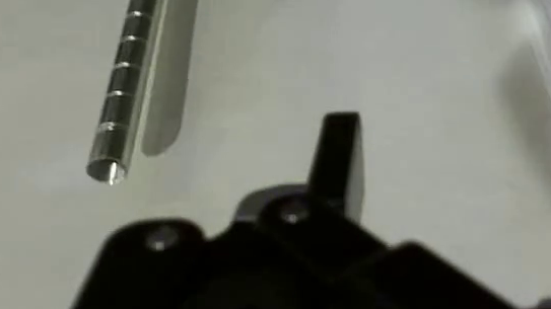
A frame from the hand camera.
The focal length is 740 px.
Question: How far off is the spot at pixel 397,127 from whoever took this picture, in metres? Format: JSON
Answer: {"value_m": 0.331}

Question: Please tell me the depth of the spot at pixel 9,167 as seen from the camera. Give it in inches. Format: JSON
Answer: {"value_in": 14.3}

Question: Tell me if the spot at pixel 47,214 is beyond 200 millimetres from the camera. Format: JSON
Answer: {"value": true}

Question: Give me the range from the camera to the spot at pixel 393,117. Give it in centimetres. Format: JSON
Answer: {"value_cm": 33.4}

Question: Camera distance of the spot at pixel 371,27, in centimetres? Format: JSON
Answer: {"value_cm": 37.0}

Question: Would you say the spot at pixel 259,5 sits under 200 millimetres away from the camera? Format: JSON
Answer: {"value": false}

